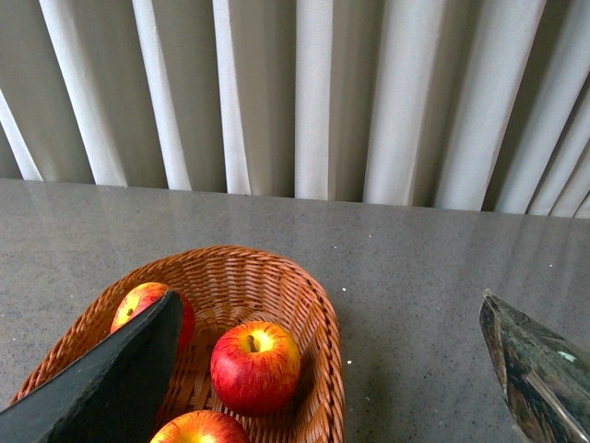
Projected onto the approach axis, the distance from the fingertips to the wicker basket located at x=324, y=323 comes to sixteen centimetres.
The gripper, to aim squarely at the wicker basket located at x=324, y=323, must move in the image down.
